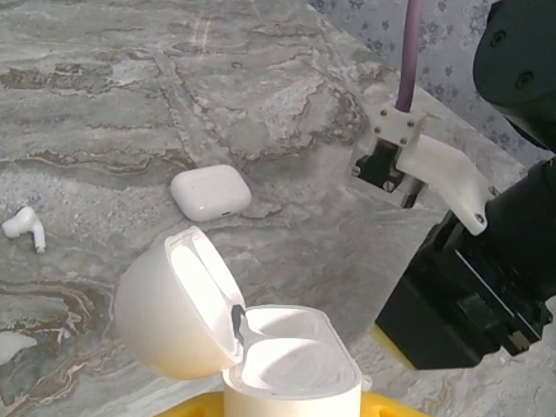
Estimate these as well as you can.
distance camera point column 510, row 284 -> about 23.2 cm
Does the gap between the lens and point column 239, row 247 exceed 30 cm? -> yes
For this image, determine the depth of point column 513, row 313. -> about 21.9 cm
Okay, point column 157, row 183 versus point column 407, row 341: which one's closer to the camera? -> point column 407, row 341
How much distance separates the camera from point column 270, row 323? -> about 9.6 cm
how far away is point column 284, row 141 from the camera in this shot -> about 48.8 cm
